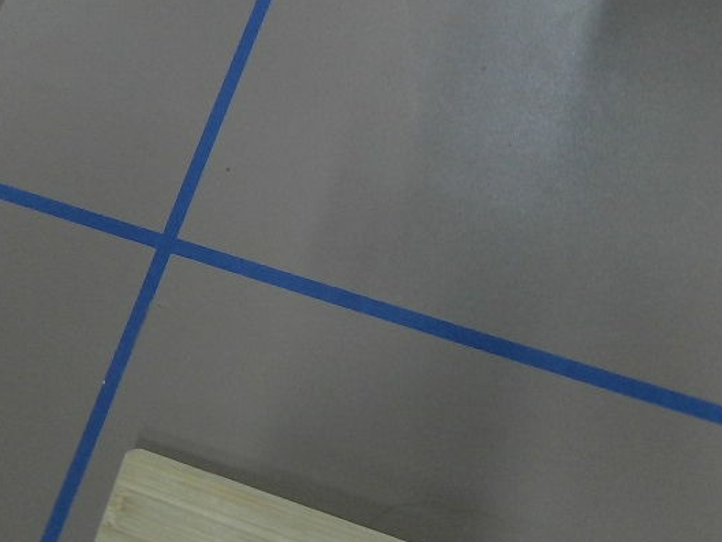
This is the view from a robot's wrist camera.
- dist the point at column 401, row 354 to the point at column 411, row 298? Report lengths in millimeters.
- 33mm
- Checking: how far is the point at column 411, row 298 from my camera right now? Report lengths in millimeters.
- About 376mm from the camera.
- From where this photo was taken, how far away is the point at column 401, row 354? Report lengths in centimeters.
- It's about 37.0cm away.
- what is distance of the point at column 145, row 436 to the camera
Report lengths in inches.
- I'd estimate 14.8in.
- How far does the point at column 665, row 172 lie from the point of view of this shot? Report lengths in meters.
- Roughly 0.374m.
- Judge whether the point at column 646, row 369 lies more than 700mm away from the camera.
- no
